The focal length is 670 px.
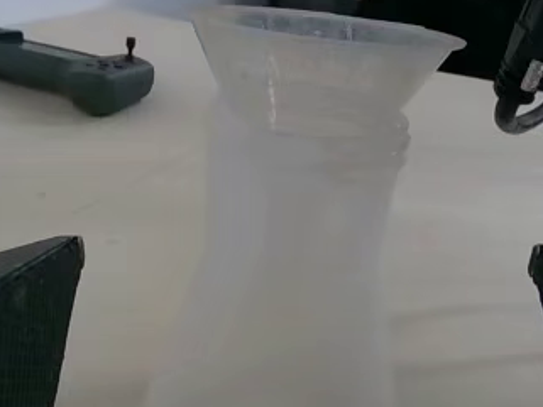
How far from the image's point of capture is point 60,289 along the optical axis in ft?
0.30

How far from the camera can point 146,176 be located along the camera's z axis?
407mm

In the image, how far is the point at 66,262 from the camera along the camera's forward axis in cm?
9.5

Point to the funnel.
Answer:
(320, 43)

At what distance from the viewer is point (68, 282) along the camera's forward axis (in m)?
0.09

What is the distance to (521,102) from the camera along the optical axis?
0.626 ft

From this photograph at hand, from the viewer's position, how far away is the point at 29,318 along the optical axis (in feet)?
0.25
